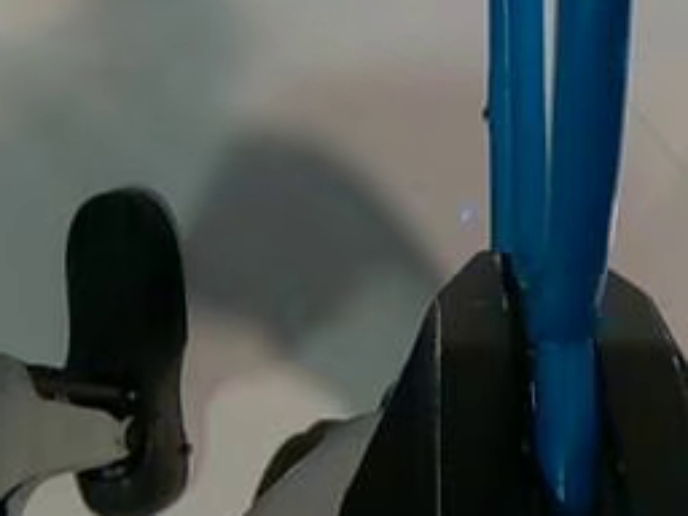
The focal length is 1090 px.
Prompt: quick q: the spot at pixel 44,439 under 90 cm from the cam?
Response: yes

